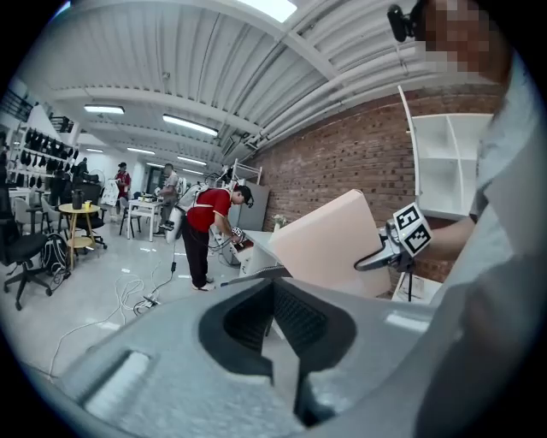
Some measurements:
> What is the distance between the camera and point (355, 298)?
about 0.066 meters
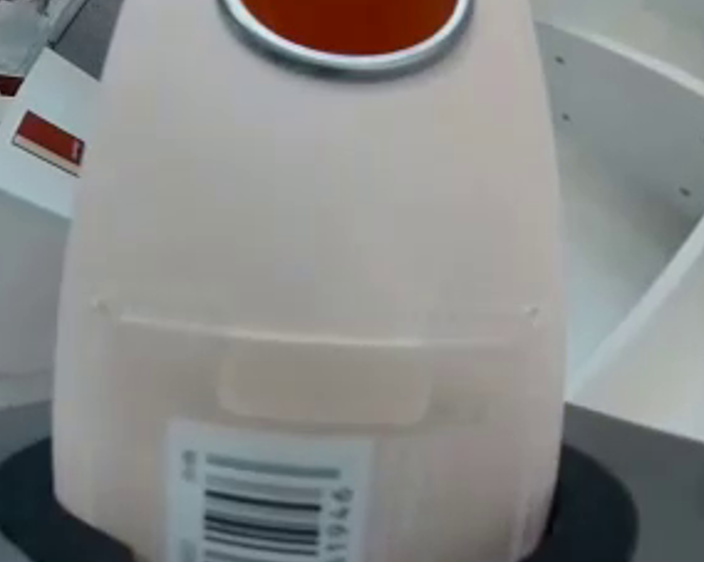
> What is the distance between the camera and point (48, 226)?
about 0.739 meters
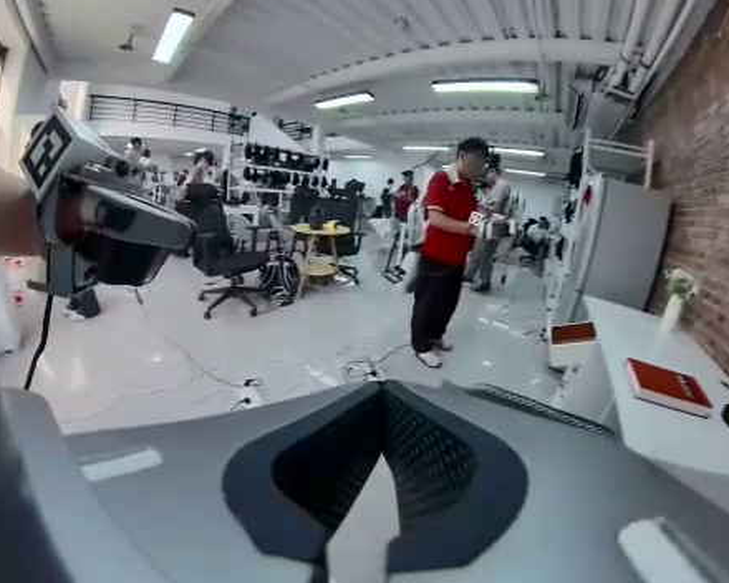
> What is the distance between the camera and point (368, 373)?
about 1.623 meters
